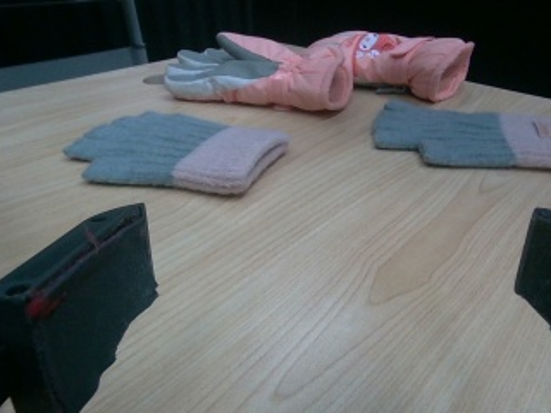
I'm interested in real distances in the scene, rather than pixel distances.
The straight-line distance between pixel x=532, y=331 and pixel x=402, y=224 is 8.3 cm.
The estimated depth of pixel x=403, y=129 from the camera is 30.2 cm.
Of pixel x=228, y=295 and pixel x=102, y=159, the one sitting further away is pixel x=102, y=159.
